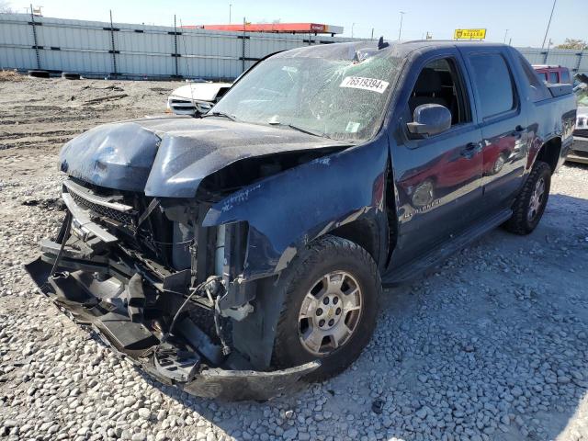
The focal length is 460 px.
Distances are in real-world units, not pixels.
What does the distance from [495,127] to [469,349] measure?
6.50 ft

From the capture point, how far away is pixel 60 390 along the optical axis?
2.76 metres

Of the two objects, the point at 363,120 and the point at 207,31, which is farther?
the point at 207,31

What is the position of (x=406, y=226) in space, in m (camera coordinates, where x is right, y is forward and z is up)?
(0.79, 3.22, -0.04)

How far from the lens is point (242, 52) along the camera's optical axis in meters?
23.1

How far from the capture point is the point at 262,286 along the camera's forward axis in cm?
244

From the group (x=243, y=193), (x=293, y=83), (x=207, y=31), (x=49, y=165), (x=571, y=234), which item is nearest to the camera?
(x=243, y=193)

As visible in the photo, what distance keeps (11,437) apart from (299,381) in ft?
5.07

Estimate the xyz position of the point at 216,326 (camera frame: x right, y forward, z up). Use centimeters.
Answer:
(-41, 242, -56)

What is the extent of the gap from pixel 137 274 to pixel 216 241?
0.60m

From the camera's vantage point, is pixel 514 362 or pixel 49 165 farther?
pixel 49 165

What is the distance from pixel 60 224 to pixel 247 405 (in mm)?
3263

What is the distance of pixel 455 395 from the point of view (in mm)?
2818

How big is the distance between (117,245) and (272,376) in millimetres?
1377

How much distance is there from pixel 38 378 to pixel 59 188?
4.11 metres

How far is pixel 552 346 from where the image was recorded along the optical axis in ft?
10.9

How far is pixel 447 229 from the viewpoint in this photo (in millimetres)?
3799

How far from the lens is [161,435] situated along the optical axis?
246 centimetres

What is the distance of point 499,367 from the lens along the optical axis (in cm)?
308

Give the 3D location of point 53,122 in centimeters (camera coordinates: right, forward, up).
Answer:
(-607, 1155, 247)

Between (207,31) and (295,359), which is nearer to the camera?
(295,359)

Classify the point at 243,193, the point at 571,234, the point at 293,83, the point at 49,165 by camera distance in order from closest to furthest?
the point at 243,193 → the point at 293,83 → the point at 571,234 → the point at 49,165

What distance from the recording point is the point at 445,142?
343 cm
